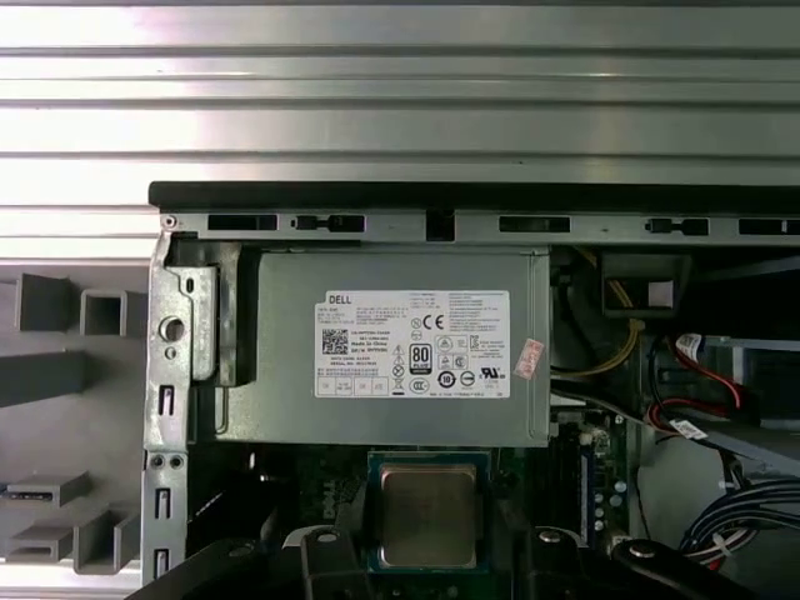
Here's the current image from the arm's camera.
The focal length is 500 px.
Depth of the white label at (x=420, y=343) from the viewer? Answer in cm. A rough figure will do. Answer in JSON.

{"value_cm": 20}

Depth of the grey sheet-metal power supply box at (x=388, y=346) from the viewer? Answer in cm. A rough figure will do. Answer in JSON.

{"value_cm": 20}

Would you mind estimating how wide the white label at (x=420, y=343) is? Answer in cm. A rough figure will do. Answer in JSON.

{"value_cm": 4}

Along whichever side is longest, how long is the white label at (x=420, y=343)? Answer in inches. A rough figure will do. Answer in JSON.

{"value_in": 3}

